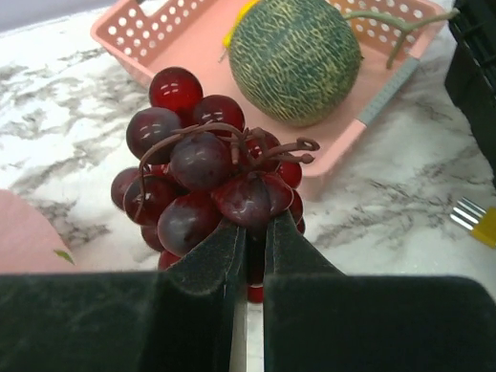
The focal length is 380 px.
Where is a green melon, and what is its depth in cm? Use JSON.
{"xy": [295, 56], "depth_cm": 29.8}
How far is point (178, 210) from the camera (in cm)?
11.5
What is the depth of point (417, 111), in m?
0.389
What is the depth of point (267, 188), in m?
0.115
